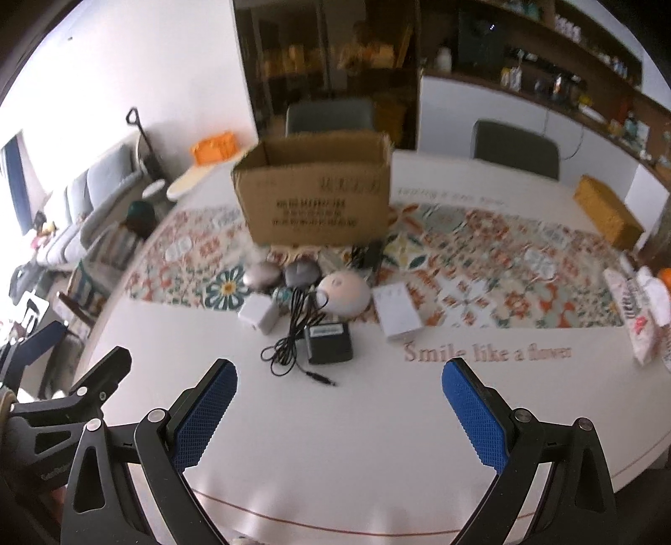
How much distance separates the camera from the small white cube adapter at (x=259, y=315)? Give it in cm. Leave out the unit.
32.1
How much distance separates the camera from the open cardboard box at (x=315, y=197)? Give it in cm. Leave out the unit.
34.6
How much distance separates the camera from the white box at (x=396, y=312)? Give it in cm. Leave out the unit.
32.3
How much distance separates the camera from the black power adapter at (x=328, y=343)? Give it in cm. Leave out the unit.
29.1
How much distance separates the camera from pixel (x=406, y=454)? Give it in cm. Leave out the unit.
22.9
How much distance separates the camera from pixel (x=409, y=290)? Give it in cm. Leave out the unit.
36.4
